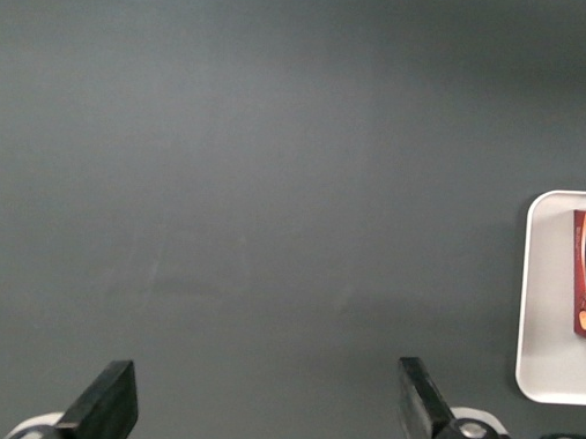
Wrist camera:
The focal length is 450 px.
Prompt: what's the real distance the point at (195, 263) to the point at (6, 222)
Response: Roughly 22.8 centimetres.

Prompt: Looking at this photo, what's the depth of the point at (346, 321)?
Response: That's 52.5 centimetres.

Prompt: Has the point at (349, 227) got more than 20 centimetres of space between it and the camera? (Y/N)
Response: Y

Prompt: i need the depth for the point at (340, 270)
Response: 51.9 centimetres, roughly.

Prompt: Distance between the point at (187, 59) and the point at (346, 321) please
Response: About 34.8 centimetres, straight-line.

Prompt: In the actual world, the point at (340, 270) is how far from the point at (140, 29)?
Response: Straight line: 35.2 centimetres.

